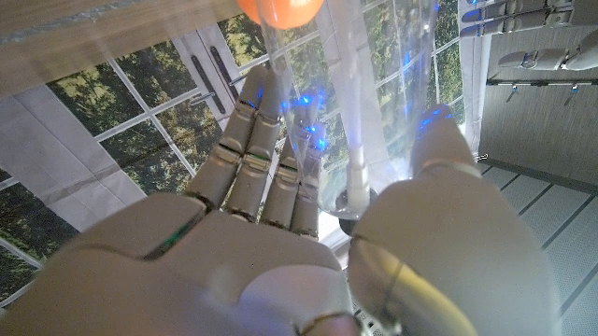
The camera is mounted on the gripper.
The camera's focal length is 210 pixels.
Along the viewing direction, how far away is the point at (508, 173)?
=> ~179.0 centimetres.
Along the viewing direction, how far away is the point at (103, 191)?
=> ~47.4 centimetres.
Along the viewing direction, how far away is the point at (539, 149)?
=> ~158.6 centimetres.
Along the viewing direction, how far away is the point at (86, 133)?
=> ~42.9 centimetres.
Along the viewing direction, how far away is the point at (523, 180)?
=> ~168.0 centimetres.
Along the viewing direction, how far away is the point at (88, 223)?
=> ~48.4 centimetres.
